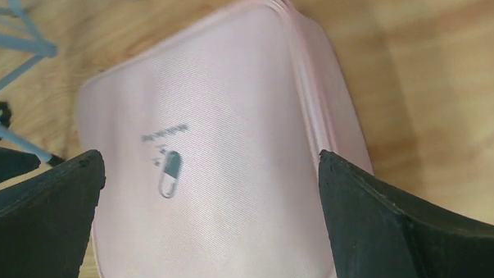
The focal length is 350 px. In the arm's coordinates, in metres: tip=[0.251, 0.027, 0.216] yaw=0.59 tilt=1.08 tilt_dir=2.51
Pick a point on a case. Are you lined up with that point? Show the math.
Case: pixel (210, 117)
Spot straight below the gripper: (299, 153)
Gap right in the picture ≈ -0.069 m
Gap up in the picture ≈ 0.028 m
Picture right, in the arm's axes = (cos(yaw), sin(yaw)) = (cos(0.59), sin(0.59)) = (0.831, 0.556)
Picture up, in the arm's axes = (-sin(yaw), cos(yaw)) = (-0.556, 0.831)
Move = gap right × picture right + gap up × picture up = -0.069 × (0.831, 0.556) + 0.028 × (-0.556, 0.831) = (-0.073, -0.015) m
Goal = tip + move = (0.251, 0.027) + (-0.073, -0.015) = (0.178, 0.012) m
Distance to move = √((-0.073)² + (-0.015)²) = 0.075 m
Lined up (within 0.02 m)? 0.075 ≥ 0.02, so no
